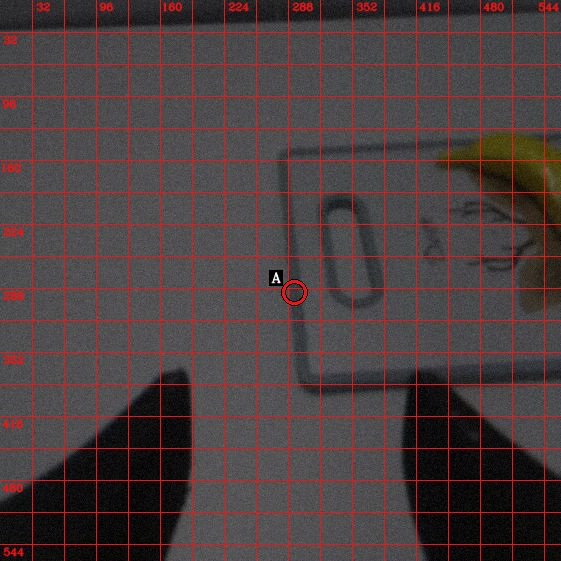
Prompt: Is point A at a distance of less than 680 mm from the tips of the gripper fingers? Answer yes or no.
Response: Yes

